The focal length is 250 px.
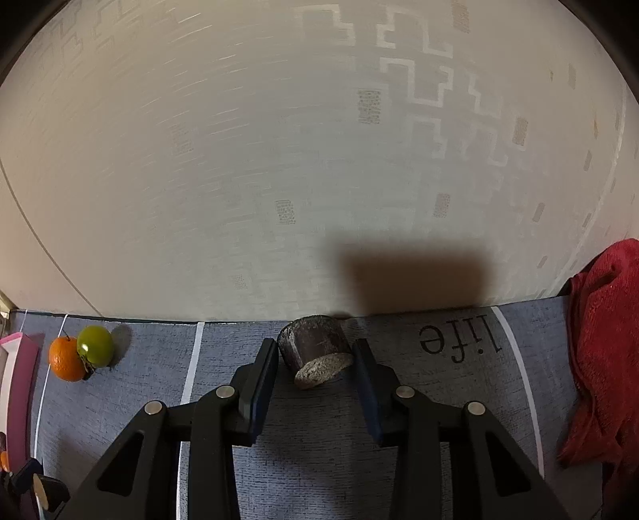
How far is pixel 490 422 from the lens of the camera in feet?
0.17

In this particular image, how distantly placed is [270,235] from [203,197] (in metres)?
0.03

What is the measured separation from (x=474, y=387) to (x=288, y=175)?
137 millimetres

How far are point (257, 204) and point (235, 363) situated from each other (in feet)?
0.31

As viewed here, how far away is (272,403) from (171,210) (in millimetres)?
107

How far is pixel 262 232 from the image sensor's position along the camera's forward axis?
10.4 centimetres

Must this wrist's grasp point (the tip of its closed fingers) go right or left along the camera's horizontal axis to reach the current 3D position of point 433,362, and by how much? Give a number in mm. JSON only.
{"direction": "right", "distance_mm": 63}

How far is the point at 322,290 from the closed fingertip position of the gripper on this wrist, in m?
0.03

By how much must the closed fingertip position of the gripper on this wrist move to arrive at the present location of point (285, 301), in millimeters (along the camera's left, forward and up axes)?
(18, 10, 24)

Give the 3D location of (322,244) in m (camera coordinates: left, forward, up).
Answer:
(-0.003, 0.109, 0.016)

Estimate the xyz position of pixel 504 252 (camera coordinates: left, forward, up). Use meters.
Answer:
(-0.108, 0.110, 0.016)

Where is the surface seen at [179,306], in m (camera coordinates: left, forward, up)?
(0.091, 0.147, -0.018)

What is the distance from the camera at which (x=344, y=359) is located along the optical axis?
110 mm

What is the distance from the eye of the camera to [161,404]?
0.202 ft

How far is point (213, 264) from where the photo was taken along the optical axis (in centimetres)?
11.8

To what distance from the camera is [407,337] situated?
132mm

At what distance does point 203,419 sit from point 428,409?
0.07 metres

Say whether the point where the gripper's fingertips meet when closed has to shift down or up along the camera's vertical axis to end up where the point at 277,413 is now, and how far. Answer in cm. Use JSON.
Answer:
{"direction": "down", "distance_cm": 3.3}

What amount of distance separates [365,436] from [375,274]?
0.08 meters

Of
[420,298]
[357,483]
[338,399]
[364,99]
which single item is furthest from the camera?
[420,298]

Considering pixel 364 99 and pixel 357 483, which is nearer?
pixel 364 99

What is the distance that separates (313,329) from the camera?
114 millimetres

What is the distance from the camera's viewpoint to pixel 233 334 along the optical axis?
149 mm

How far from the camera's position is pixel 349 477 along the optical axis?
8.7 centimetres

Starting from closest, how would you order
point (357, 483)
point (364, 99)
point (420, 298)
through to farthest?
point (364, 99), point (357, 483), point (420, 298)

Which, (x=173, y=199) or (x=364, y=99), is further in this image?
(x=173, y=199)
